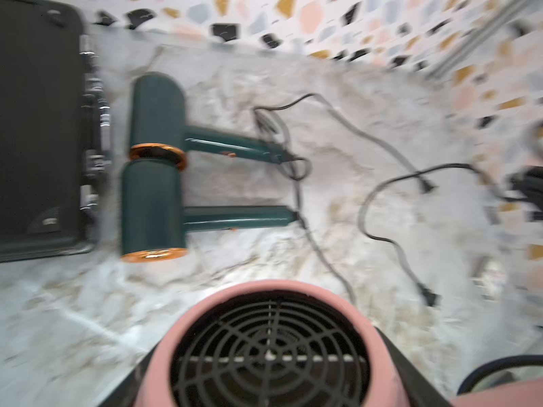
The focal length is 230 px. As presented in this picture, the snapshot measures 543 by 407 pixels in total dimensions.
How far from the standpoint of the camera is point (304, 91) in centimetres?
53.5

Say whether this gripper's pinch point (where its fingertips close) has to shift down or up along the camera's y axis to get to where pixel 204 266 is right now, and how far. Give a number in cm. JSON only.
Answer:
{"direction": "down", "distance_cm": 3.3}

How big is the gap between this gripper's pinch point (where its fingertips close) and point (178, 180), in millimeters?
261

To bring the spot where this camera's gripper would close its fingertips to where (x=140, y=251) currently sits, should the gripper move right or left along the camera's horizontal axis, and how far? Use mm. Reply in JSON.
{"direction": "left", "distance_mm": 144}

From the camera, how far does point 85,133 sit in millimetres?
282

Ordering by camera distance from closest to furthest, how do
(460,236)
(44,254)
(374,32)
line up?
(44,254) → (374,32) → (460,236)

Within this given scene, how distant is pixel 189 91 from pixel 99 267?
297 millimetres

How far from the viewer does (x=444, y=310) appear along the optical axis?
50.4 cm

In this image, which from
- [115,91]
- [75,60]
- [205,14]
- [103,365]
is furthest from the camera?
[205,14]

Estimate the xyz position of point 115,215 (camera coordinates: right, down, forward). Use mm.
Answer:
(-208, 15, 306)

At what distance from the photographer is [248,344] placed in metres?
0.072

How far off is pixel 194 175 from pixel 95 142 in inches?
5.05

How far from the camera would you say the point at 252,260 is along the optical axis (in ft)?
1.194

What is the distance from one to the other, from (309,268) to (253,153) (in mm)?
210

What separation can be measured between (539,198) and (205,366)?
0.858ft

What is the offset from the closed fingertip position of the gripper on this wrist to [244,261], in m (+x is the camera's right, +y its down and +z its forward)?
(-0.043, 0.033, 0.264)

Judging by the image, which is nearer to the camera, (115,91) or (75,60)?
(75,60)

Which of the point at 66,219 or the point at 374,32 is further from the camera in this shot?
the point at 374,32

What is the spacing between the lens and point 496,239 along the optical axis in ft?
2.138

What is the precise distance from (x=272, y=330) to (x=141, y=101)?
12.68 inches

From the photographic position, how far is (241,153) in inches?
14.83

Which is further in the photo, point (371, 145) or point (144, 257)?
point (371, 145)

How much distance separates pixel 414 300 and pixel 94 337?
0.556 metres

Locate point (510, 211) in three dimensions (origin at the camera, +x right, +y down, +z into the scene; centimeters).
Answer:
(65.9, 2.0, 62.3)

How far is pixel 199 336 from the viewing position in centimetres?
7.3

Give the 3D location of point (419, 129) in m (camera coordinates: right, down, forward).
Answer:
(0.443, -0.207, 0.688)

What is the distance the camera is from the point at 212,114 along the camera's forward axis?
414 millimetres
